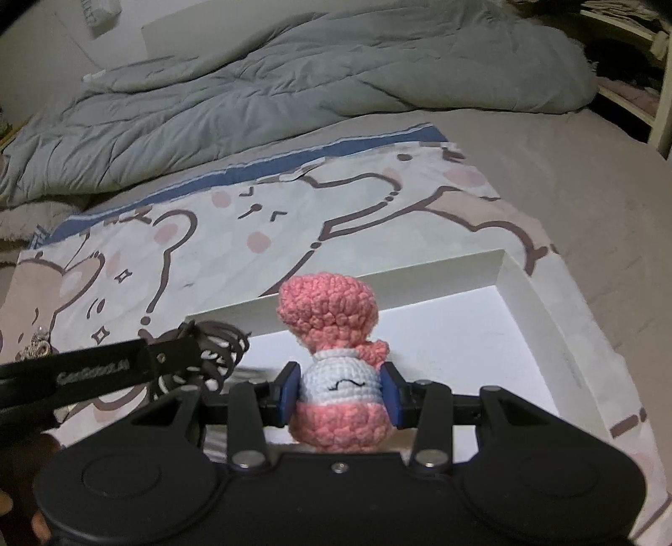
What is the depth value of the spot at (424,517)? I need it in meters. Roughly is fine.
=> Approx. 0.04 m.
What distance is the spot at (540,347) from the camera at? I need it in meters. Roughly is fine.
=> Approx. 0.24 m.
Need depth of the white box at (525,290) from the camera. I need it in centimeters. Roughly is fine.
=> Approx. 25 cm.
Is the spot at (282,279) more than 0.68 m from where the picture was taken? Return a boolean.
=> False
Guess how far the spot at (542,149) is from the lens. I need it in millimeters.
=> Approx. 499 mm.
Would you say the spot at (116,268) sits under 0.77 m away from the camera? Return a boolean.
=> True
